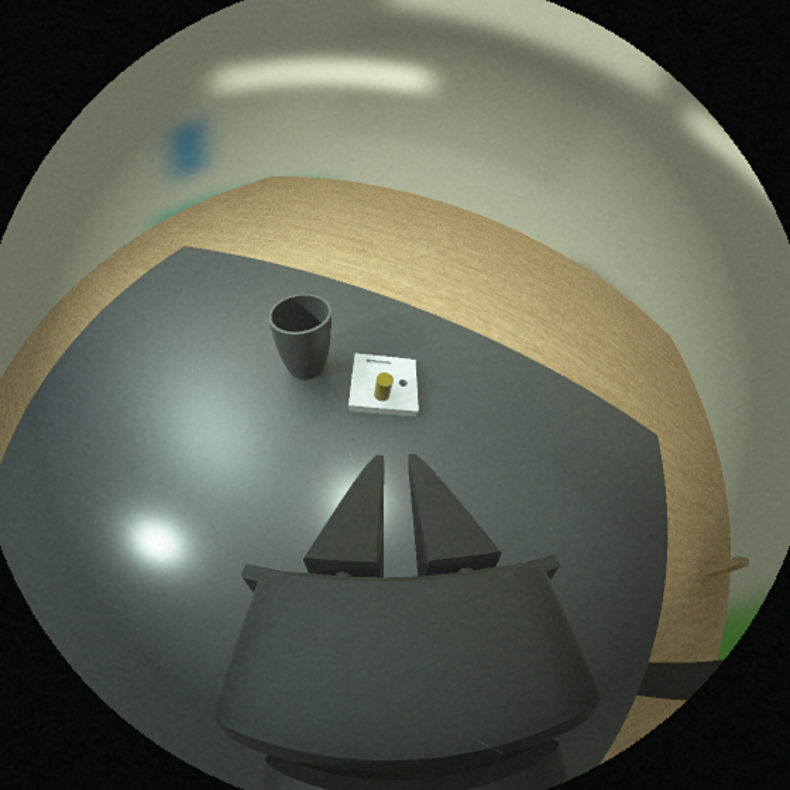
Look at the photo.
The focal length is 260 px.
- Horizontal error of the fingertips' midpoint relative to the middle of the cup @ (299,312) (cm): 21.0 centimeters
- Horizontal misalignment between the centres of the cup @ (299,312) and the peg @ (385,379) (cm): 11.8 centimeters
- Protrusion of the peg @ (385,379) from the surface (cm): 3.3 centimeters
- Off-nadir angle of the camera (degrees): 35°
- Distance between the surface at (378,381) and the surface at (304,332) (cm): 10.2 centimeters
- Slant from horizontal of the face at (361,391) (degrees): 0°
